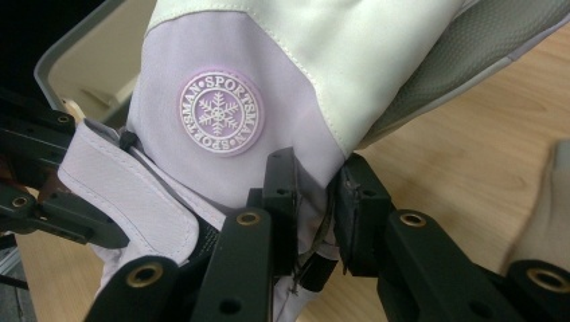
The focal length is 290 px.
> At which pixel can you see the round snowflake badge, and how far away, in centimeters? Answer 'skip' if you can't see it.
221,113, 9 cm
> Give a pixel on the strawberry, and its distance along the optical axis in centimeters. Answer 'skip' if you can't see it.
skip
